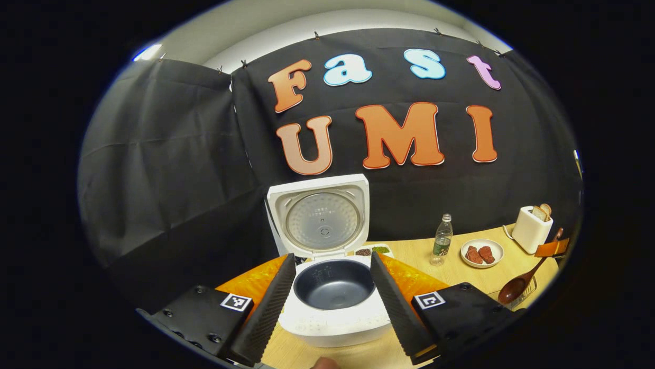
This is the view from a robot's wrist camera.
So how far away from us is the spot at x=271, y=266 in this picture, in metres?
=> 0.114 m
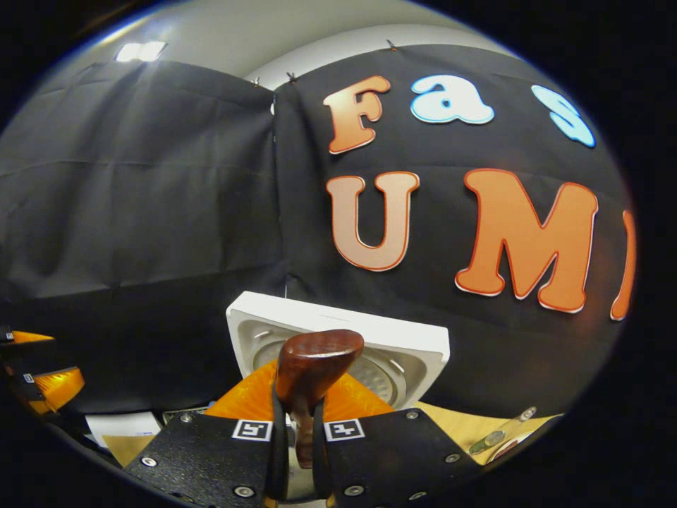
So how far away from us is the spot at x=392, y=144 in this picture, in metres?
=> 0.531 m
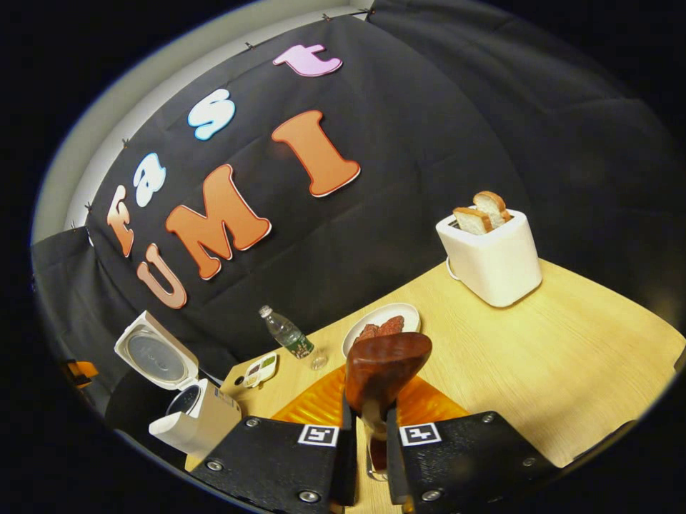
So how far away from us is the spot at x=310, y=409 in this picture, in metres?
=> 0.083 m
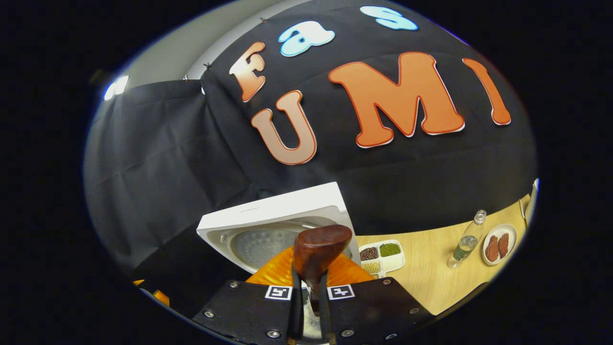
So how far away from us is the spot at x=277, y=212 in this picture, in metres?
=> 0.156 m
